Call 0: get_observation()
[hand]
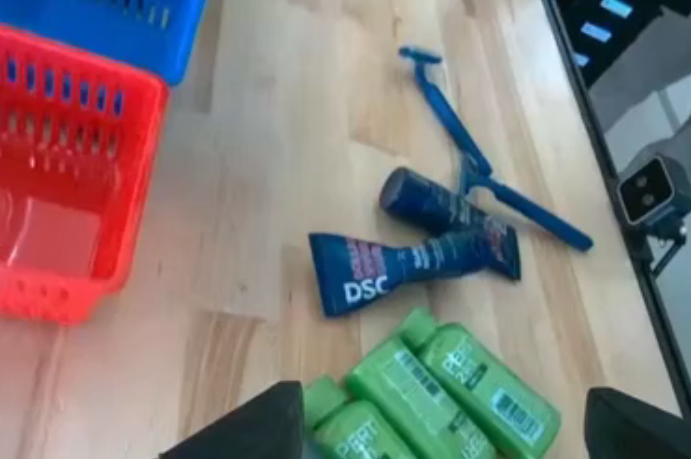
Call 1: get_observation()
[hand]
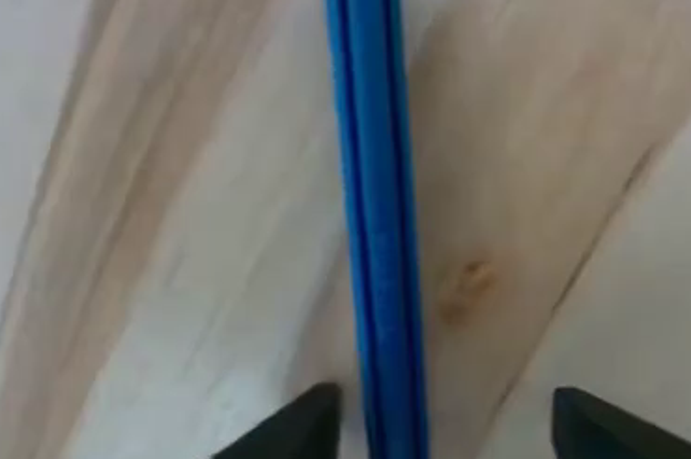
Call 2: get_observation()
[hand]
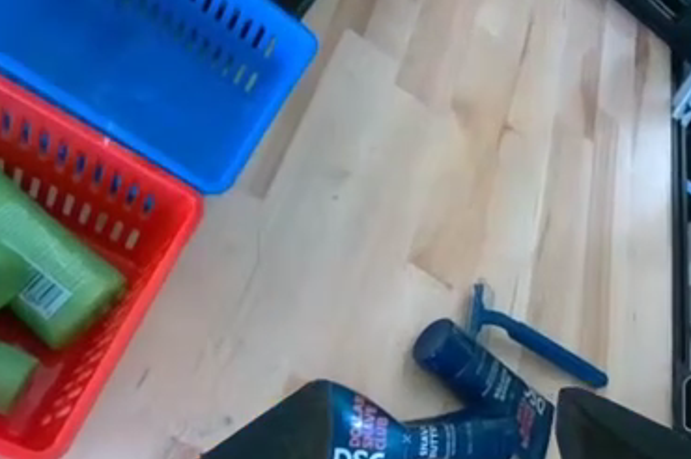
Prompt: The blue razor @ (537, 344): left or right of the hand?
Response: Right

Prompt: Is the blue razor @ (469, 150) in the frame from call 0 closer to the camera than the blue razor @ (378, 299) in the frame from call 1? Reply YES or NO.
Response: NO

